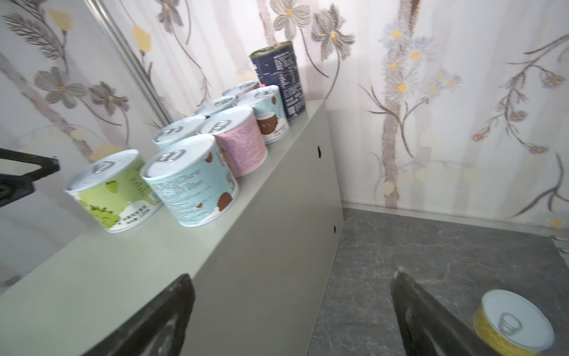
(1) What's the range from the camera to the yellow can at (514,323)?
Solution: 30.2 centimeters
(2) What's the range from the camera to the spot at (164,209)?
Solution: 25.2 centimeters
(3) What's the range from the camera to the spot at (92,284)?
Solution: 18.4 centimeters
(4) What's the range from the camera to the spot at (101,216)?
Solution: 22.2 centimeters
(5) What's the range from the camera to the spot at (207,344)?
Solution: 17.5 centimeters
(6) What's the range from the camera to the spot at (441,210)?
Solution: 55.7 centimeters
